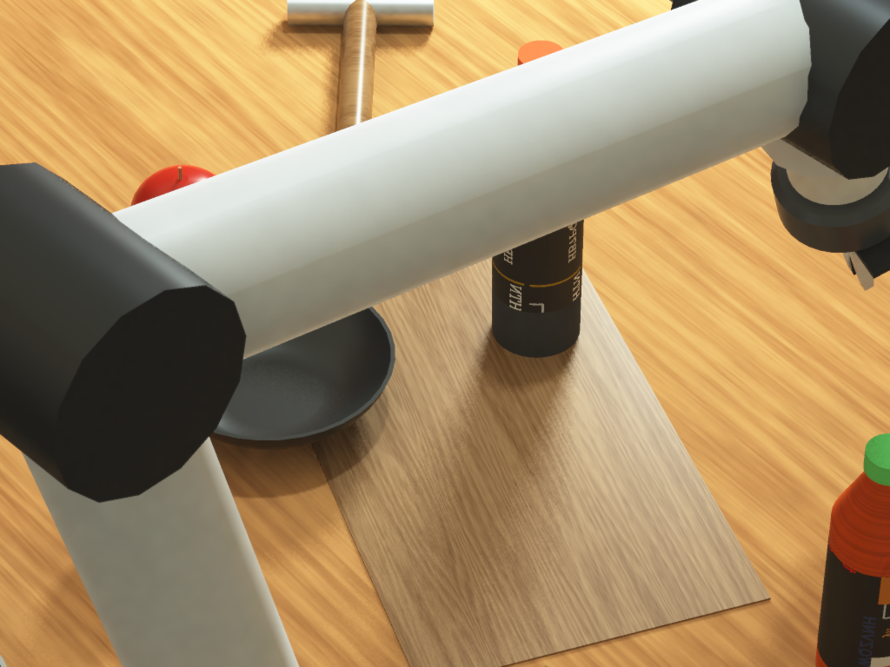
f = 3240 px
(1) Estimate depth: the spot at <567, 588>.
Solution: 2.01 m
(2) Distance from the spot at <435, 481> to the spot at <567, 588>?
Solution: 0.13 m
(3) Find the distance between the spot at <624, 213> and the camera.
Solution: 2.29 m
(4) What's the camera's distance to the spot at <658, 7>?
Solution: 2.47 m
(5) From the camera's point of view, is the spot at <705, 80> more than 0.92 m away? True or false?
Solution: true
